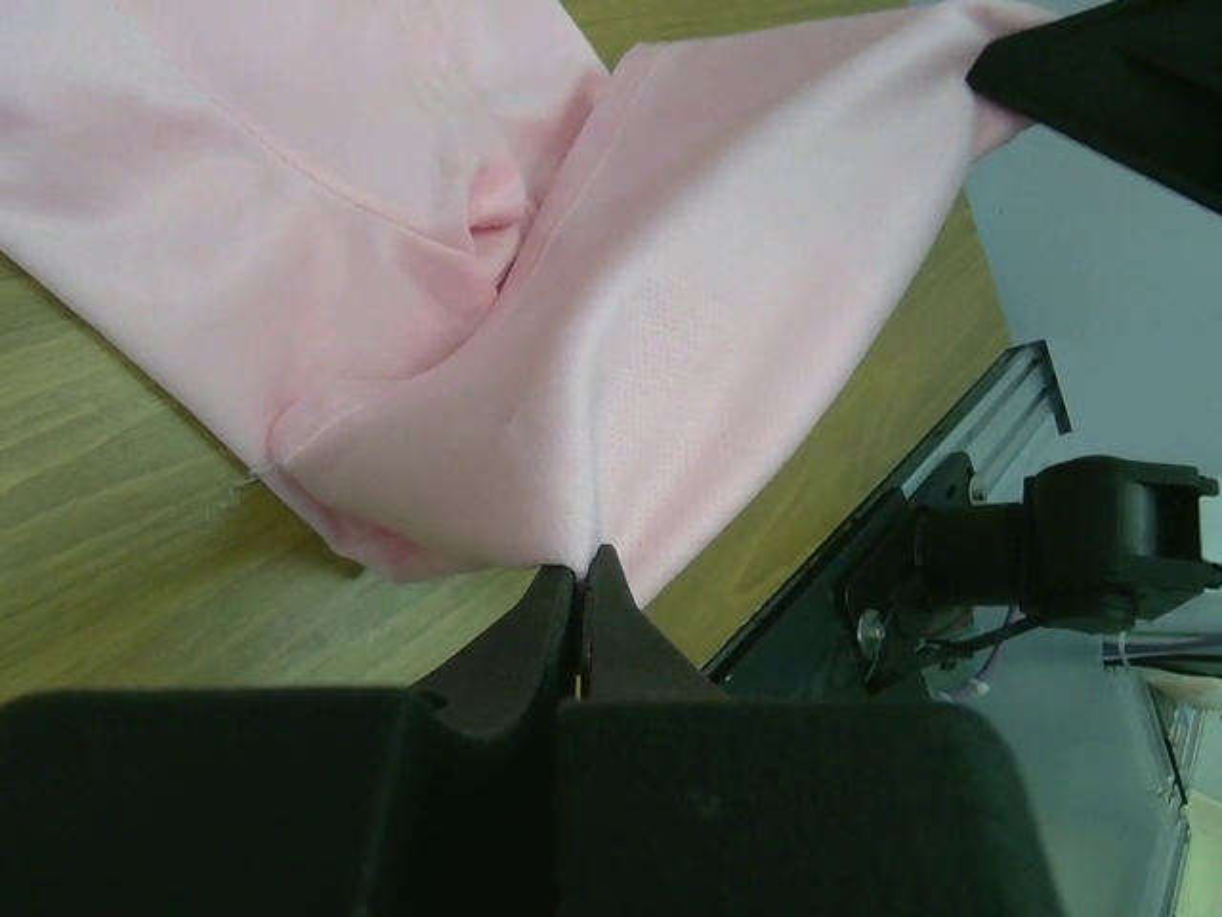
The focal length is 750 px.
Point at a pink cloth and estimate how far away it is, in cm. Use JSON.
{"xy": [287, 199], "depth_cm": 23.9}
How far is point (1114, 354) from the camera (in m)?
0.641
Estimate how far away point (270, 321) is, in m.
0.229
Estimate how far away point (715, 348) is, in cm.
17.4
